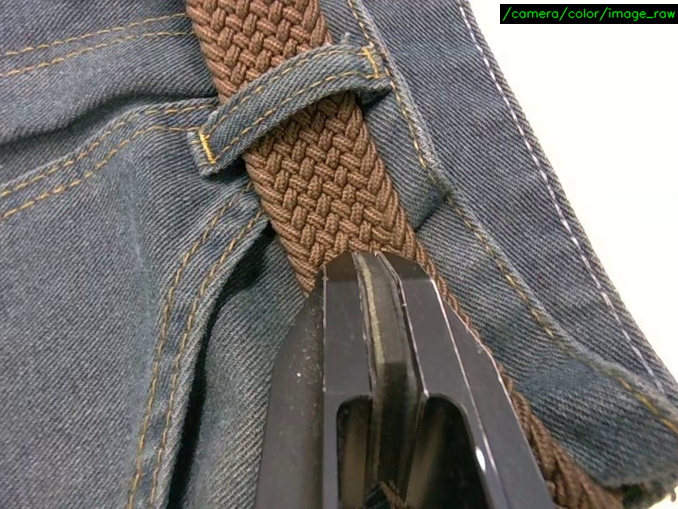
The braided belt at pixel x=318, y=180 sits 93 mm from the camera.
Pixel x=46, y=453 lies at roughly 89 mm from the camera.
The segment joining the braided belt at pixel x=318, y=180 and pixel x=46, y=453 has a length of 84 mm.
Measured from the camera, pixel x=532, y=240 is 98 mm away.
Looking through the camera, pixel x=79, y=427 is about 90 mm away.
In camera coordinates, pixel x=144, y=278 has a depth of 95 mm.
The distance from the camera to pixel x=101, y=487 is 85 mm.
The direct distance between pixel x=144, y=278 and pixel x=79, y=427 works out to 35 mm.
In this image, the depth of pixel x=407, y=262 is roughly 81 mm.
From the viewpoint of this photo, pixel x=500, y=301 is 90 mm away.
